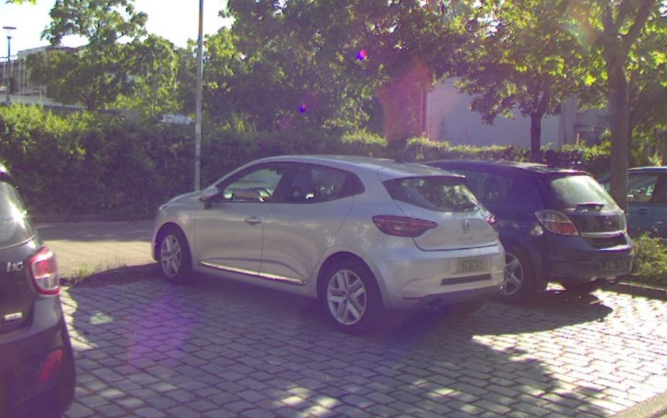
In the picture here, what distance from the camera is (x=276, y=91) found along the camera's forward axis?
40.1 meters

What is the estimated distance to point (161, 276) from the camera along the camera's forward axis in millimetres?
8767

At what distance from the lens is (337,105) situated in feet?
139

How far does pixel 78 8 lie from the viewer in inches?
1273

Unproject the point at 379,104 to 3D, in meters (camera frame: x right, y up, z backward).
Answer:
(1.27, 2.93, -23.01)

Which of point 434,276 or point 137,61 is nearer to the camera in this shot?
point 434,276

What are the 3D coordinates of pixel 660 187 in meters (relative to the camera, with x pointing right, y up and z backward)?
(4.58, 0.31, -11.87)

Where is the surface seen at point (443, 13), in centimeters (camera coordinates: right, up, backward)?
(264, 461, -1945)

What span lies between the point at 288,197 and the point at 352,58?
14.1m

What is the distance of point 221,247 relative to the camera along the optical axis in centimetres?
790

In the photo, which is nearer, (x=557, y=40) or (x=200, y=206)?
(x=200, y=206)

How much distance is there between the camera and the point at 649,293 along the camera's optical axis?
968 cm

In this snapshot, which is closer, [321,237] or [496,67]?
[321,237]

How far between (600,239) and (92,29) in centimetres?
2931

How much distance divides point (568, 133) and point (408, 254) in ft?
114

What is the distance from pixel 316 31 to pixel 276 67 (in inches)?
725

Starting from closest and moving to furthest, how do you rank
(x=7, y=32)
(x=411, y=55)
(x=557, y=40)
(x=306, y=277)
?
(x=306, y=277) < (x=557, y=40) < (x=411, y=55) < (x=7, y=32)

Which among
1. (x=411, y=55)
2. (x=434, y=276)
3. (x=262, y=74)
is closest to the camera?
(x=434, y=276)

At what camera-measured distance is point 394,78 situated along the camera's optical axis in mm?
22428

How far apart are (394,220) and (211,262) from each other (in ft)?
7.85

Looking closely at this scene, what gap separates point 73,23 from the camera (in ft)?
106

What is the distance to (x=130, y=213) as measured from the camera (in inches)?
524

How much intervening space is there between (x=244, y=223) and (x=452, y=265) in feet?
6.71
